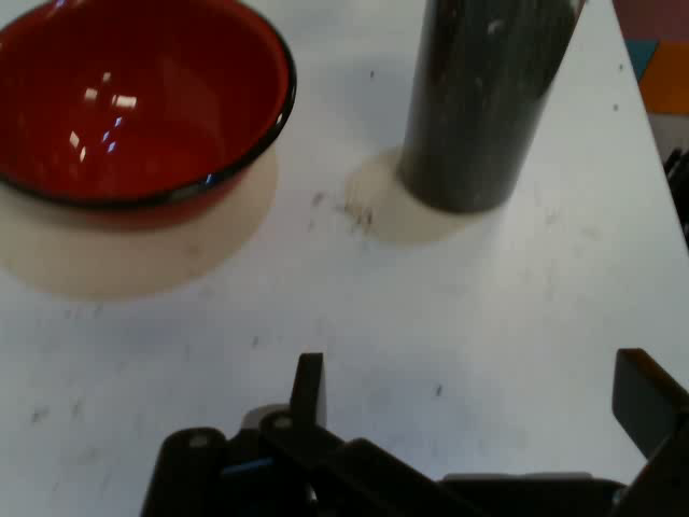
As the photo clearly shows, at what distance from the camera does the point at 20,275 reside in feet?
1.047

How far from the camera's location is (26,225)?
336 mm

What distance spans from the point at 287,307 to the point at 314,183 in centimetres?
8.1

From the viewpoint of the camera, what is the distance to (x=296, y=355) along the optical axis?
29.7 centimetres

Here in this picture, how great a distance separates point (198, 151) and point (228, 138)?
0.061 feet

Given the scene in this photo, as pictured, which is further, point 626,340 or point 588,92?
point 588,92

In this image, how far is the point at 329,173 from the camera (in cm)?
36.4

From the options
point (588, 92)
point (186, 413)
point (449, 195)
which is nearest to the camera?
point (186, 413)

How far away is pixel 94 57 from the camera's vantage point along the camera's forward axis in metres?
0.362

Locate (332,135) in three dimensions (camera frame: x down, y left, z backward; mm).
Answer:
(-72, 8, -381)

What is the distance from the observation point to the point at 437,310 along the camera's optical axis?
0.313 m

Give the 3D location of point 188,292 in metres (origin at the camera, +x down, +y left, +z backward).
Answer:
(0.017, 0.076, -0.316)

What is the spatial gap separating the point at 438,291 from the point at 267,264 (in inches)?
3.40

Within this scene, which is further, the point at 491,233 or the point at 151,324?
the point at 491,233

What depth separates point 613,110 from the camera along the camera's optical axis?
398 mm

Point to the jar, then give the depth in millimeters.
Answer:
(481, 97), 283 millimeters

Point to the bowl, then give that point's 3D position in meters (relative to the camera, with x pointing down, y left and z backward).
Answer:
[128, 97], at (-0.092, 0.124, -0.375)

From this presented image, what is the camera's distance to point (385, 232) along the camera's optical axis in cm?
34.0

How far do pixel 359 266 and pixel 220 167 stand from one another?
0.088 meters
